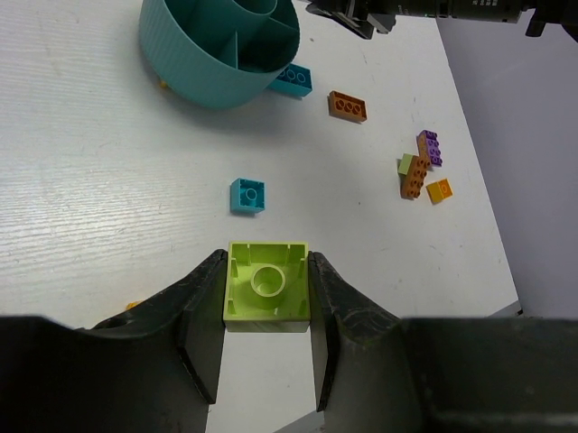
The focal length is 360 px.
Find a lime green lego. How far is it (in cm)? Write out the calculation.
Location: (267, 286)
Opposite edges: (266, 243), (266, 331)
Size in the image = 331 - 243 = 88 px
Physical size ≈ 3.5 cm
Depth = focal length * physical size / size in the image = 360 * 3.5 / 88 = 14.3 cm
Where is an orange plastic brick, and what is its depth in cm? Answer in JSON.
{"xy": [346, 107], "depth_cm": 51.7}
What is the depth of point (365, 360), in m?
0.05
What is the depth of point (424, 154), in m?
0.60
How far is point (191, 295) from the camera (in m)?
0.10
